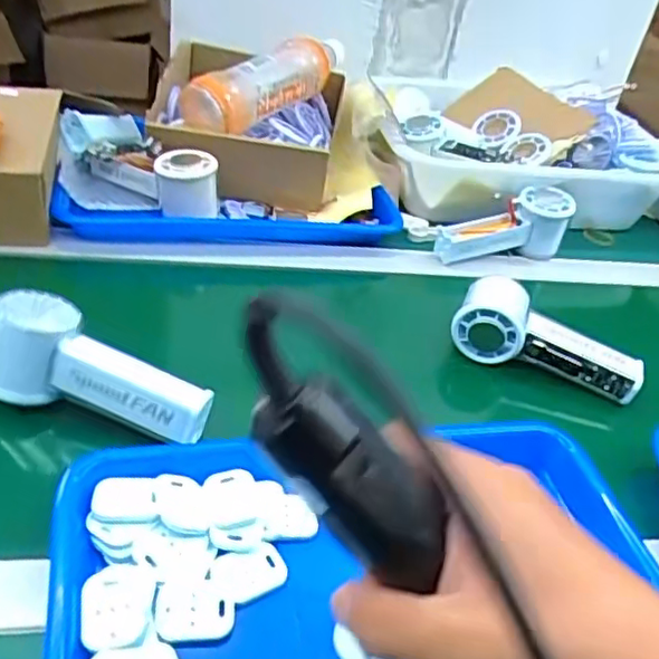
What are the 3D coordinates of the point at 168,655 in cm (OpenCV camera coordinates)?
(-7.7, 15.5, 32.8)

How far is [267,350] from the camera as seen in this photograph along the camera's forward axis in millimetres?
759

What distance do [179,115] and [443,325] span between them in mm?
359

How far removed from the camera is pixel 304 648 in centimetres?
34.9

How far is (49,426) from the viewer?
466mm

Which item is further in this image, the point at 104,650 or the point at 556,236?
the point at 556,236

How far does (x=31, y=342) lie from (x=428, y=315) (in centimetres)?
42.7

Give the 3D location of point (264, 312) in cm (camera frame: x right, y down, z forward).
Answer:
(-6.8, -1.8, 72.0)

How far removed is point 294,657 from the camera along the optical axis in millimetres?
345

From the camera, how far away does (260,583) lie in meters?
0.368

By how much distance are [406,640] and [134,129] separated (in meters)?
0.671

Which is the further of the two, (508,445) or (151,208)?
(151,208)

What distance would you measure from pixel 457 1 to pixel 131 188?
0.458 meters

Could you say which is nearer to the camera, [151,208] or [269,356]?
[151,208]

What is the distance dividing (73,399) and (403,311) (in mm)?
381

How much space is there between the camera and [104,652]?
315mm

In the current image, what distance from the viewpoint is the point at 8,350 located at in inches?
17.02

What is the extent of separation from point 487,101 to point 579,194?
21.0cm

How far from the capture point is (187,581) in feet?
1.174

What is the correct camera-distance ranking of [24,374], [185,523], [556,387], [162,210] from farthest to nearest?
1. [162,210]
2. [556,387]
3. [24,374]
4. [185,523]

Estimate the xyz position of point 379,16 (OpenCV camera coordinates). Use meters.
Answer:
(0.062, -0.392, 0.860)

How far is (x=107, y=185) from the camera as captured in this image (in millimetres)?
701

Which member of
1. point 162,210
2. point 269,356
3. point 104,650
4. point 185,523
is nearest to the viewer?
point 104,650
